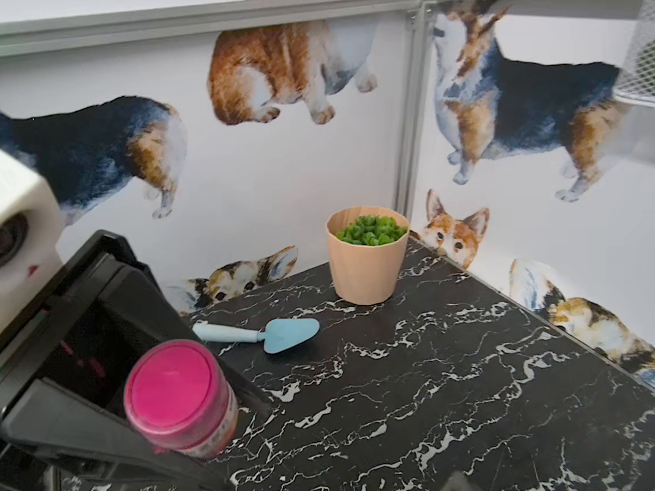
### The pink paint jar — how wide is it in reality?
The pink paint jar measures 39 mm across.

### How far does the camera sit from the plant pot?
The scene depth at the plant pot is 601 mm.

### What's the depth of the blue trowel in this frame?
In camera coordinates, the blue trowel has a depth of 608 mm.

